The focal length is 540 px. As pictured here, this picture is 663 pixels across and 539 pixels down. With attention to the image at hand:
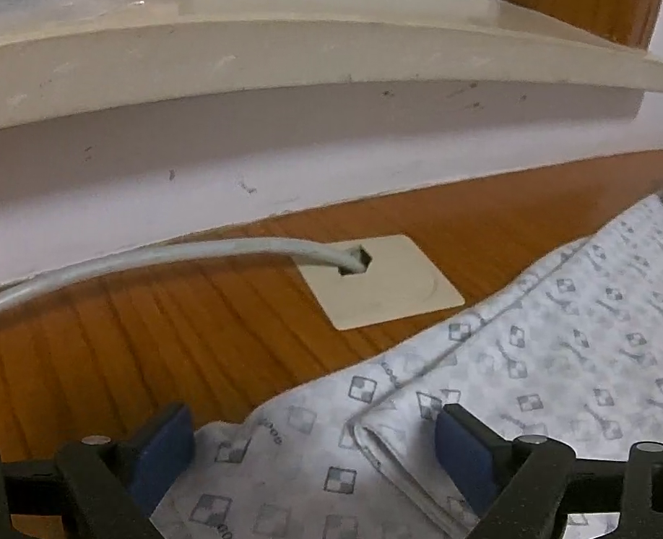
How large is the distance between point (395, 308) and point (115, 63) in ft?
0.495

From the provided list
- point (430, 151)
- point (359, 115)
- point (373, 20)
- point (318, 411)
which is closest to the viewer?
point (318, 411)

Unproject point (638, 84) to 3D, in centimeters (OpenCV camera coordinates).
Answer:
(23.8, -14.3, 35.8)

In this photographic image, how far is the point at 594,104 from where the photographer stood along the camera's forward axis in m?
0.406

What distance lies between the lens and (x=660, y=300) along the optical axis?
0.258m

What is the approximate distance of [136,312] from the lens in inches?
8.15

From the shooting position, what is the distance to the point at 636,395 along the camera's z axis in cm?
19.1

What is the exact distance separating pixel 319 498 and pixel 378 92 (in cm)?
20.0

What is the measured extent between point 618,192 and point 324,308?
311 mm

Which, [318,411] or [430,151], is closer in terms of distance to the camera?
[318,411]

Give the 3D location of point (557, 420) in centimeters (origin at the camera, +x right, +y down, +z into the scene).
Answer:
(8.1, 5.3, 17.8)

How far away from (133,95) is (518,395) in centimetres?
16.6

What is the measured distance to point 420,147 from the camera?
313 millimetres

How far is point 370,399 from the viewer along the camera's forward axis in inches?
6.98

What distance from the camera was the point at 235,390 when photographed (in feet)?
0.610

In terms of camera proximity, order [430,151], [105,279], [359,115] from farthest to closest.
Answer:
[430,151], [359,115], [105,279]

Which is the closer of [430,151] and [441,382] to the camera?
[441,382]

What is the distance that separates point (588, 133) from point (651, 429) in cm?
32.9

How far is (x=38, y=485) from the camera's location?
0.085 m

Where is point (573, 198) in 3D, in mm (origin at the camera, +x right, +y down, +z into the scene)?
(177, -52, 371)

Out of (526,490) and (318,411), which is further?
(318,411)

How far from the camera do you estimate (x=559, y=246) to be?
1.020 ft
